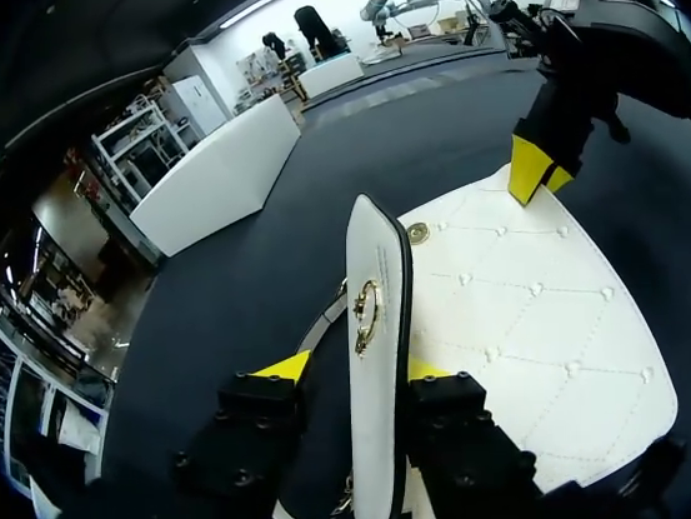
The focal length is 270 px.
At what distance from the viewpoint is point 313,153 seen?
21.48 inches

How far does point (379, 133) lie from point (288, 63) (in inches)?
217.24

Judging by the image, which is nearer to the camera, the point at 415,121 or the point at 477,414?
the point at 477,414

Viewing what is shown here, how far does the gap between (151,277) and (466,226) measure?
4.351 m

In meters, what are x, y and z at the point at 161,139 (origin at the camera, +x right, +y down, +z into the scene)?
(-3.028, -1.975, 3.246)

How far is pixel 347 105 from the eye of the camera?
2.514ft

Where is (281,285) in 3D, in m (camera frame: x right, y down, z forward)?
(-0.070, 0.029, 0.285)

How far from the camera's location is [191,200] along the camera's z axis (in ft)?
1.396

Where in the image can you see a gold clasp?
(362,315)

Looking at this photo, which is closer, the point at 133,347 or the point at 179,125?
the point at 133,347

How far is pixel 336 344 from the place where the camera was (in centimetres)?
20.6

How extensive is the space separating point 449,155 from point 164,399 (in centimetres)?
49.4

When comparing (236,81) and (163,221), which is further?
(236,81)

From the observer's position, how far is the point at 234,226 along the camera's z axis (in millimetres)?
457

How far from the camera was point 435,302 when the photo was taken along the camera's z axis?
0.150m

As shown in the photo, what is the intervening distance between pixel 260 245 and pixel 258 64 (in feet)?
19.555

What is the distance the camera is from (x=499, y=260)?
13.9cm

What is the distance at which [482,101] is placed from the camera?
0.415 meters

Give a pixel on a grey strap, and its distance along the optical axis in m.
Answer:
(323,325), 0.220 m
